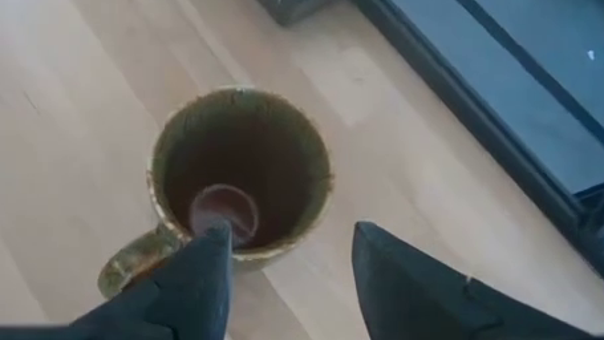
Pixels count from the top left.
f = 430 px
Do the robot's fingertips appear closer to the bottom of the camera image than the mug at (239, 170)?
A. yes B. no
A
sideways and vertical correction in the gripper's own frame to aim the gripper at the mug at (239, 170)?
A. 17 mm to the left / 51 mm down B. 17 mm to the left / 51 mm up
A
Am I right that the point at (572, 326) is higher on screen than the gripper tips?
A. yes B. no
B
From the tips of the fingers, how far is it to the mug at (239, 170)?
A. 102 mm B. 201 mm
B
